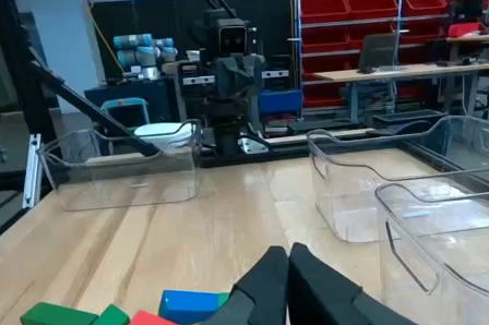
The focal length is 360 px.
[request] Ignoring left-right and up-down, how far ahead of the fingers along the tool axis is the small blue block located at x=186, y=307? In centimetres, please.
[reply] 17.3
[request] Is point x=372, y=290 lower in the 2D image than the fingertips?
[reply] yes
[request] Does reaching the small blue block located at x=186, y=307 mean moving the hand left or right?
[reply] left
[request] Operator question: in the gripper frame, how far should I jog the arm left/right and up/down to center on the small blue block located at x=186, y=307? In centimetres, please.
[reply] left by 7.4, down by 15.2
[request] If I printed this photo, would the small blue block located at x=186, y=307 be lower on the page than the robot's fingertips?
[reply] yes
